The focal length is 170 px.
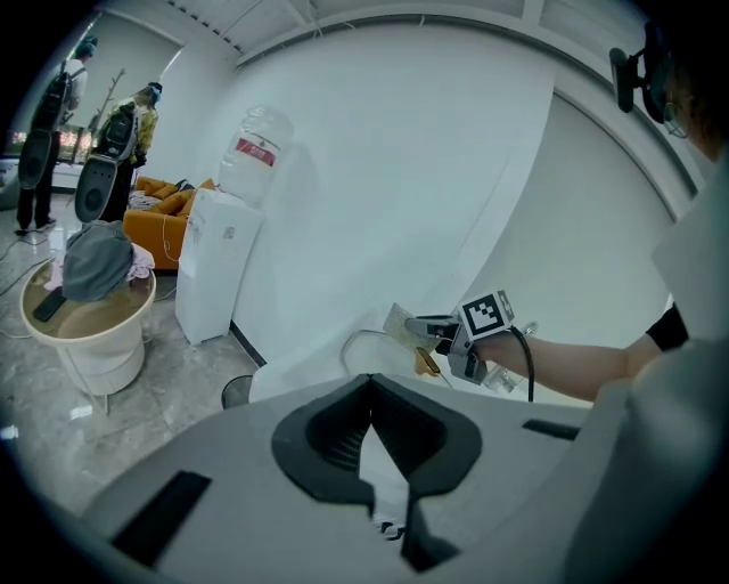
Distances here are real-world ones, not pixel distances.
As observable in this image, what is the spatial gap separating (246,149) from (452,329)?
3.477 feet

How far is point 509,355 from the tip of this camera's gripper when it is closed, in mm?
253

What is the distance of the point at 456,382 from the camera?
1.411ft

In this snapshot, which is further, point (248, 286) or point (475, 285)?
point (248, 286)

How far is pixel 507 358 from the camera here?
223 millimetres

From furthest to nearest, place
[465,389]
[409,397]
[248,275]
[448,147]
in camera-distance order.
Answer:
[248,275]
[448,147]
[465,389]
[409,397]

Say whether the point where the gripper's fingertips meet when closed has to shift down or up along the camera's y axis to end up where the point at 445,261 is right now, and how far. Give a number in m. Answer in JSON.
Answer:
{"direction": "up", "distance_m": 0.155}

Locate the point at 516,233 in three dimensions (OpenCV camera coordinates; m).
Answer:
(0.663, -0.255, 0.598)

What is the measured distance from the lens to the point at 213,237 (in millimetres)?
654

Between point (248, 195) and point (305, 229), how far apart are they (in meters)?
0.399

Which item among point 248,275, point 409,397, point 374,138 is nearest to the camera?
point 409,397

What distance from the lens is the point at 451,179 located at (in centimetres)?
53.4

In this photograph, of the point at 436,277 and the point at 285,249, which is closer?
the point at 436,277

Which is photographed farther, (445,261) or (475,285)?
(475,285)

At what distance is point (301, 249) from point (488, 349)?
80.2 cm

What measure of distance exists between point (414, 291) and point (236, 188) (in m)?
0.980

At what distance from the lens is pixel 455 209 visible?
1.773 feet

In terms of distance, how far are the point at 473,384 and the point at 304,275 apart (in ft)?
2.632

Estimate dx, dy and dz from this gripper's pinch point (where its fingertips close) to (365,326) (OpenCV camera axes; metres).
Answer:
(-0.011, 0.038, 0.324)

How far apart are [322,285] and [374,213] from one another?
0.375 meters

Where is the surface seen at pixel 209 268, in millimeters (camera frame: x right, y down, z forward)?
(-820, -117, 712)

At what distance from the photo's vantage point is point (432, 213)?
570 millimetres

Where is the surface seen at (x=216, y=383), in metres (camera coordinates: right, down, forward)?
(-0.841, 0.524, 0.721)

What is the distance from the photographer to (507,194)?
46.6cm

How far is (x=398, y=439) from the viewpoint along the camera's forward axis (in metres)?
0.076

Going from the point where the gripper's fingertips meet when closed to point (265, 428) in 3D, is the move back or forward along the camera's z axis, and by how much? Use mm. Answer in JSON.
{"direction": "back", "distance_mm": 59}

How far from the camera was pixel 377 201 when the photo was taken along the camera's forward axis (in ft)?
2.099
